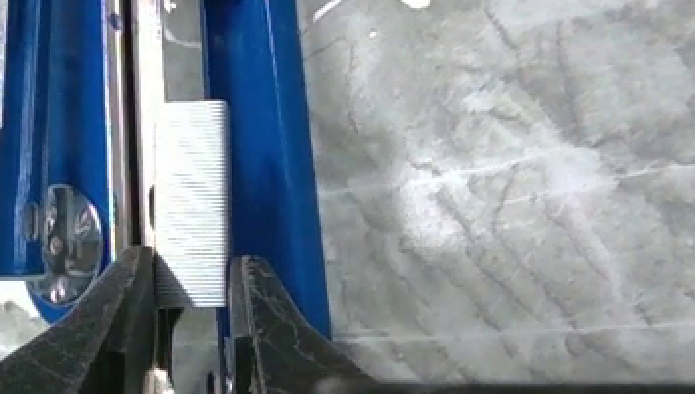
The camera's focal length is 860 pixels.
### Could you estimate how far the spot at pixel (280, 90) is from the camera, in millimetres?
165 millimetres.

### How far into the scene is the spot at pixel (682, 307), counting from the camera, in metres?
0.138 metres.

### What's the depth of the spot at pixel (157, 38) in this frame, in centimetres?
15.5 centimetres.

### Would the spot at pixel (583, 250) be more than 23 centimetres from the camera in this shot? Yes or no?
No.

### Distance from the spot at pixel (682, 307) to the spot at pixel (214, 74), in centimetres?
9.3 centimetres.

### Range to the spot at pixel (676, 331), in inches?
5.5 inches.

